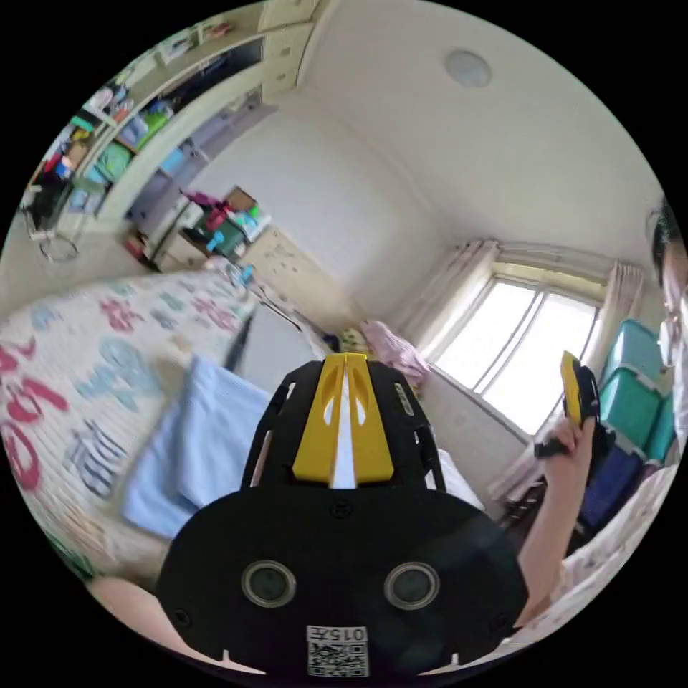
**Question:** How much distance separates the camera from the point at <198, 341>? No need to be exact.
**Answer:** 0.8 m

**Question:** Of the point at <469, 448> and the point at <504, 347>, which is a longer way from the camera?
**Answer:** the point at <504, 347>

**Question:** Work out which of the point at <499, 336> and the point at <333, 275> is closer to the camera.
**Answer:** the point at <499, 336>

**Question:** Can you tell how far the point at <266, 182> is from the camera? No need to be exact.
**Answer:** 2.5 m

